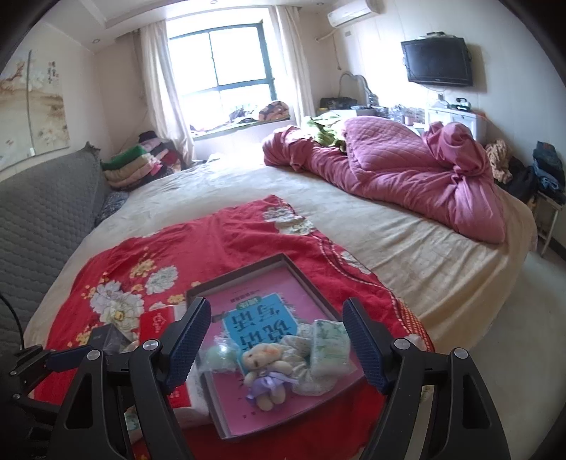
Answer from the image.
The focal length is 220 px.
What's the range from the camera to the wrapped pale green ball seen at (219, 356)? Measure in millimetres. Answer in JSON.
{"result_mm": 265}

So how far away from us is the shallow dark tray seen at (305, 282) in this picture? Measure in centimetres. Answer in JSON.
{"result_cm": 40.0}

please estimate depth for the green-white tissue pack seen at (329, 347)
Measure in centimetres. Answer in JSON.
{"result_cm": 25.5}

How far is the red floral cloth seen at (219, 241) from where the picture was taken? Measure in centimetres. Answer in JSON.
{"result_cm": 61.3}

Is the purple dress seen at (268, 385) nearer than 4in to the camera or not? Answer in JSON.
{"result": false}

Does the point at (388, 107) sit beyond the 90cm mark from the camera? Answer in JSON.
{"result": true}

